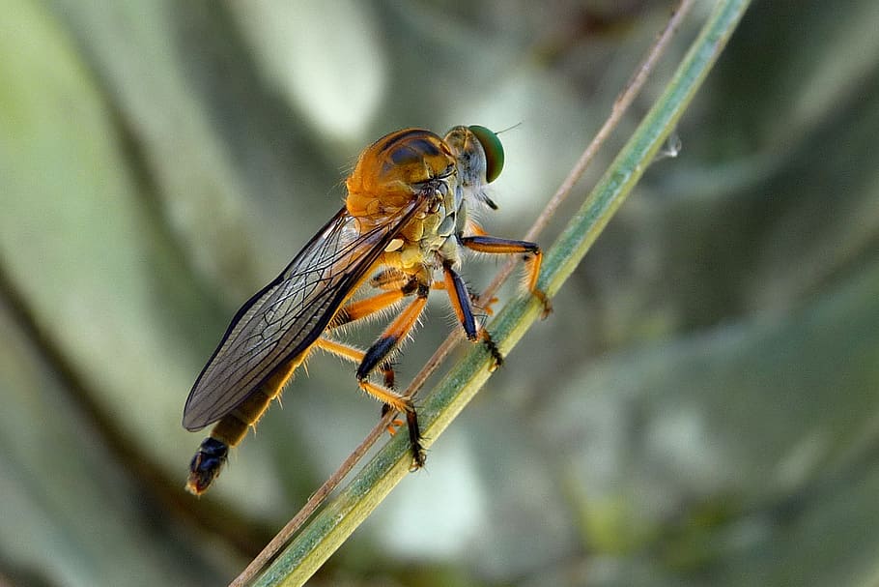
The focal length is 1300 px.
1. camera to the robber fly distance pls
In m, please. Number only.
0.060
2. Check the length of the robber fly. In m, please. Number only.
0.021
